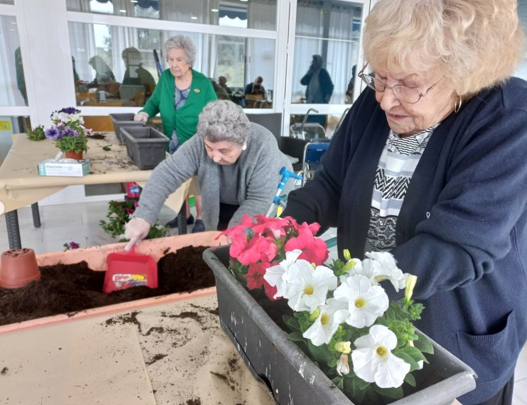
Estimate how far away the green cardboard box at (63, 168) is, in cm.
213.3
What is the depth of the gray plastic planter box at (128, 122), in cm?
307.4
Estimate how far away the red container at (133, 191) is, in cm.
312.7
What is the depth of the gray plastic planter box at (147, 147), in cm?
228.5
